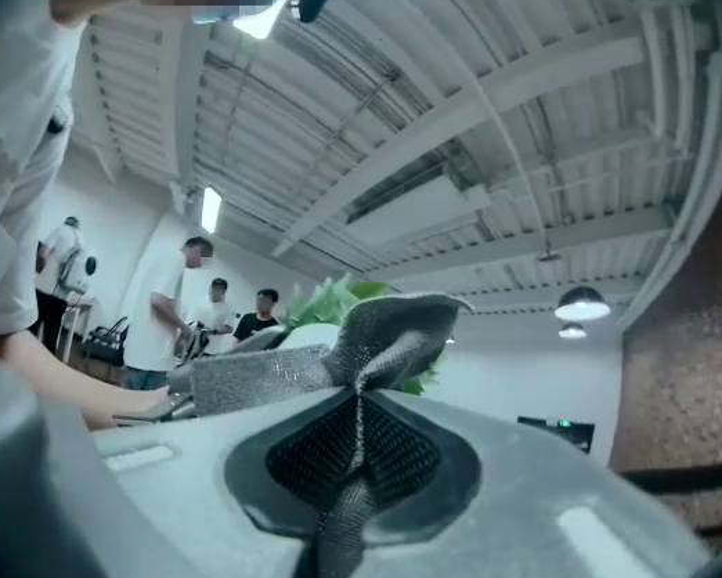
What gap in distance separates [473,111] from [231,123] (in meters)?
2.208

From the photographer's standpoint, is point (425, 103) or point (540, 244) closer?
point (425, 103)

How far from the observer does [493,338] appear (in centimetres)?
501.4

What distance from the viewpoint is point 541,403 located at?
360.4 cm

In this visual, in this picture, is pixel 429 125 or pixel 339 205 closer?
pixel 429 125

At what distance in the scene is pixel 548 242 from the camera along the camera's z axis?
1596 millimetres

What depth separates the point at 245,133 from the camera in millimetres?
1709

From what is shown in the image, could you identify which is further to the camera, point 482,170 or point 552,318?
point 552,318

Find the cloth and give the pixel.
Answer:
[379,343]

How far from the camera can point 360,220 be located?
90.97 inches

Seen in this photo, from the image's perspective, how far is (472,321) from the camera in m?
5.606

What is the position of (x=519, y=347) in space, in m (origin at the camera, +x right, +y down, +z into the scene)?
(3.986, 1.505, 4.429)

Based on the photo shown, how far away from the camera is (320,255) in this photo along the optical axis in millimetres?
4165

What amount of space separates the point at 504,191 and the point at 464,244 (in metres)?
1.416

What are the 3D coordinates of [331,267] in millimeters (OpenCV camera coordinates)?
(-678, -488, 4700)

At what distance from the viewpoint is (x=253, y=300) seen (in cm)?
372.0

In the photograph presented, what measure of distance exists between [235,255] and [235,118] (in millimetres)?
2536

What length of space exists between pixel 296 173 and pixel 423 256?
7.584ft
